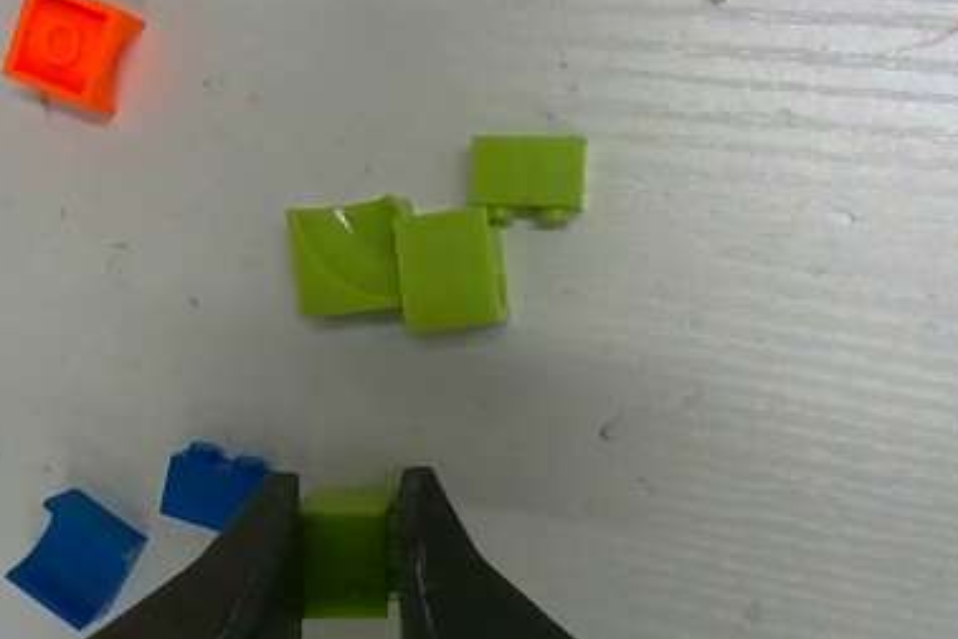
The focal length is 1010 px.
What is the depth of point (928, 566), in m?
0.14
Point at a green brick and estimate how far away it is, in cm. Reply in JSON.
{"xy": [449, 252], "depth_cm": 13.6}
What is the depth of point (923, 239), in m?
0.14
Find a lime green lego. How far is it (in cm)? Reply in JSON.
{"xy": [343, 247], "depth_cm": 14.2}
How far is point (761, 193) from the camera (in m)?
0.14
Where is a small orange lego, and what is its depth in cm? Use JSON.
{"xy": [72, 36], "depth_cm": 15.4}
